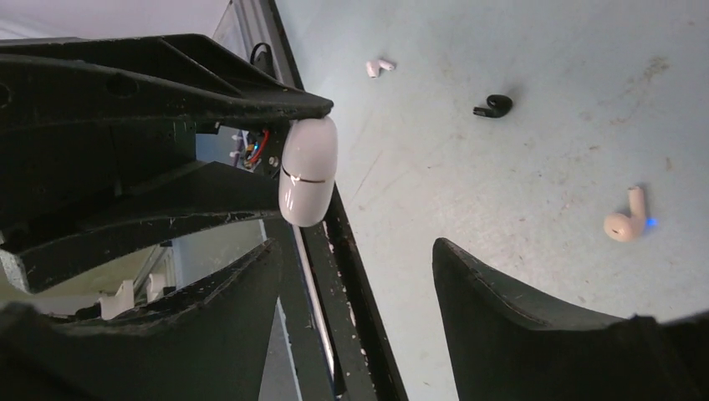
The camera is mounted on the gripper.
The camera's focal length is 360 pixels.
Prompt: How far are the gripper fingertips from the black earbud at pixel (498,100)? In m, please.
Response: 0.172 m

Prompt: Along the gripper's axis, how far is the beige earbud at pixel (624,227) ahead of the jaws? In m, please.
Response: 0.032 m

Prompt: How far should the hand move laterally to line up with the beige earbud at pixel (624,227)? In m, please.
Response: 0.147 m to the right

